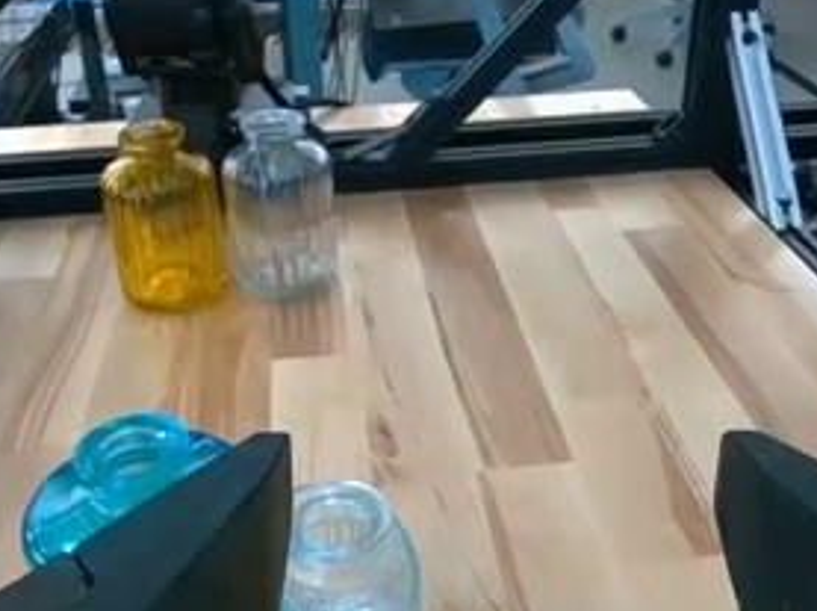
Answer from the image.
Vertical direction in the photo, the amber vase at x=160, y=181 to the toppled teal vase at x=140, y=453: down.
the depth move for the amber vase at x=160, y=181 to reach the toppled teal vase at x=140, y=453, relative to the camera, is closer
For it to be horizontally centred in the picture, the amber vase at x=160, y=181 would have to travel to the right.
